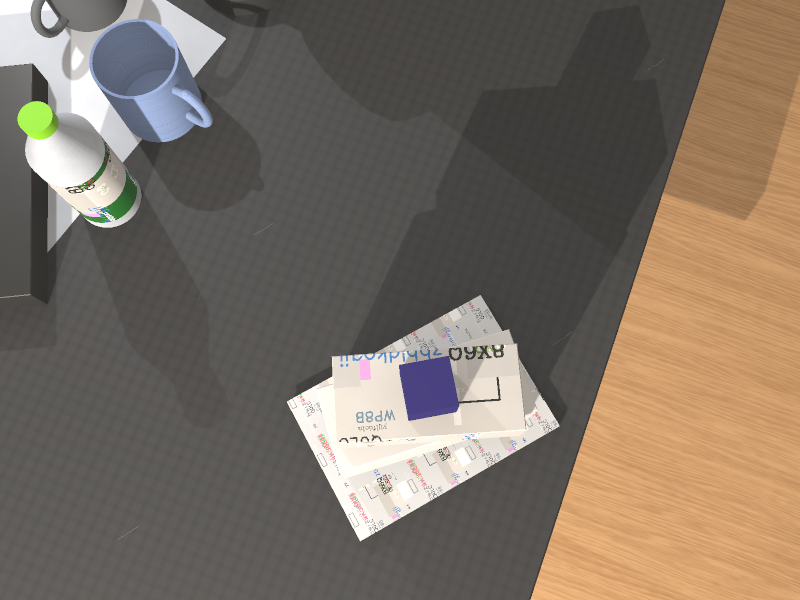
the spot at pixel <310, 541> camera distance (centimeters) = 81.3
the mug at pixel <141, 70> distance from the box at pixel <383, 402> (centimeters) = 49.0
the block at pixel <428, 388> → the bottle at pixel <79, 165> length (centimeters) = 38.3
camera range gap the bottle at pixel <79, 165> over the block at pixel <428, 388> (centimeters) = 10.9
